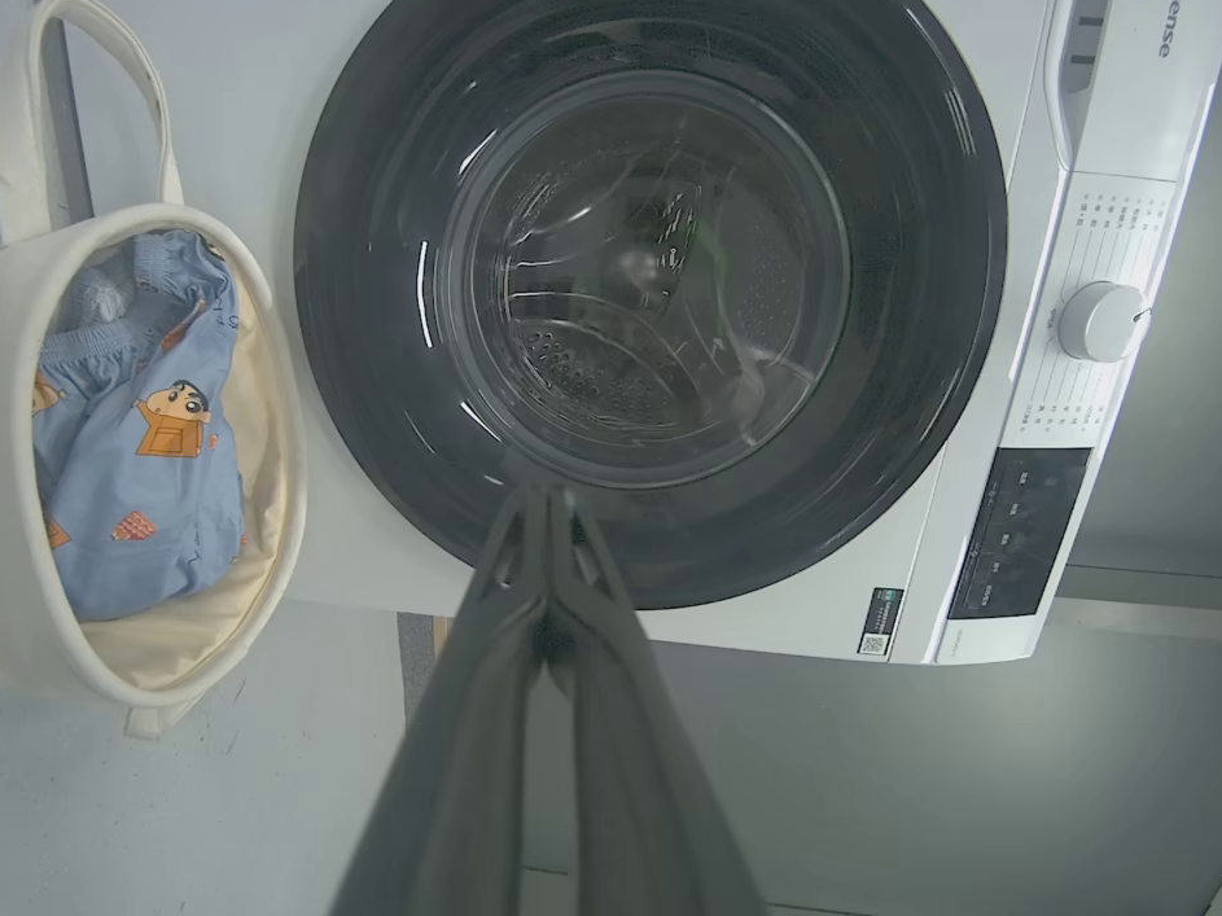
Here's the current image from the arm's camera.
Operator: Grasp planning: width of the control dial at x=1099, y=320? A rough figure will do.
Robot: Maybe 6 centimetres.
